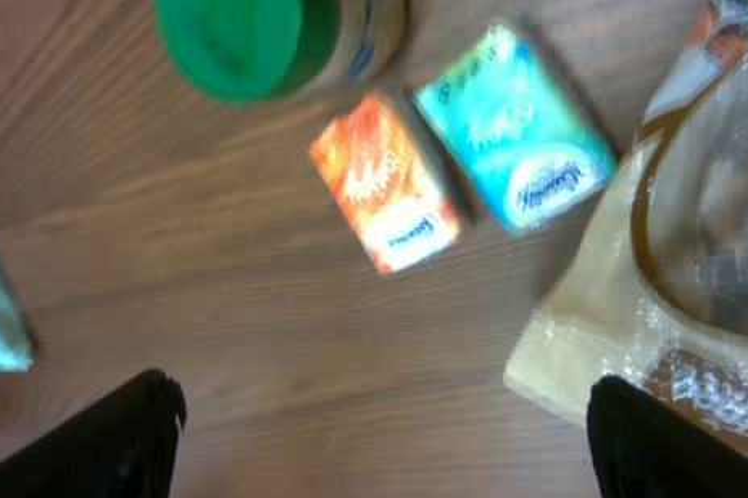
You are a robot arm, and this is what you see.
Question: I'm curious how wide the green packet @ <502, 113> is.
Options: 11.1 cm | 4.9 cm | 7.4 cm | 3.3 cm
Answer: 4.9 cm

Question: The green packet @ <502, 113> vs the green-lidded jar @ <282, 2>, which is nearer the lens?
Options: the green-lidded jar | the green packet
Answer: the green-lidded jar

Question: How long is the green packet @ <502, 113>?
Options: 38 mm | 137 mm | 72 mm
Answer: 72 mm

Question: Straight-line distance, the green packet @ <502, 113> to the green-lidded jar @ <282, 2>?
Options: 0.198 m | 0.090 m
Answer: 0.090 m

